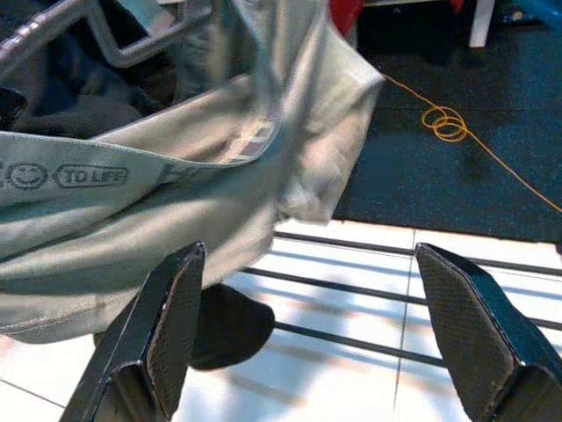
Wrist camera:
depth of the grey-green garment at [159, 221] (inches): 6.6
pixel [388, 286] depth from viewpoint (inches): 28.2
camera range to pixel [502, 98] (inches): 37.1
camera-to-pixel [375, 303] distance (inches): 27.5
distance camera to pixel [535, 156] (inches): 31.6
